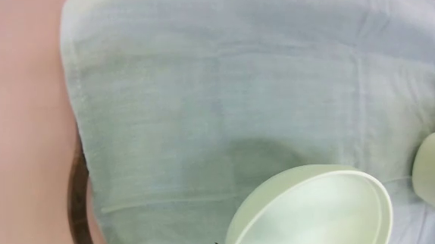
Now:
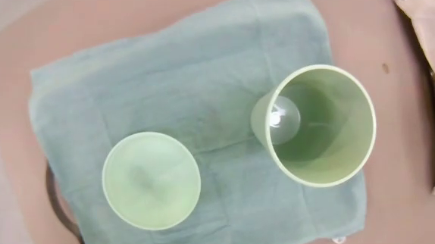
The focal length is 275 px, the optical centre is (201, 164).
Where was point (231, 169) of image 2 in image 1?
hidden
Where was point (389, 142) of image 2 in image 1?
out of view
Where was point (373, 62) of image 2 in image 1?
out of view
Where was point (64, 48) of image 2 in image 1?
out of view
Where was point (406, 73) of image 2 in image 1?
out of view
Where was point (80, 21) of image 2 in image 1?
out of view
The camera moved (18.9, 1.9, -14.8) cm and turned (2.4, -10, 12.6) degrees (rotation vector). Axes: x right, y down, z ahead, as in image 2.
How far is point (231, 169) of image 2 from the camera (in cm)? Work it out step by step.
In image 1: hidden, so can't triangulate
Depth by eye ≈ 35.6 cm
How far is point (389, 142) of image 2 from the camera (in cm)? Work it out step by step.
In image 1: out of view, so can't triangulate
Depth by eye ≈ 37.5 cm
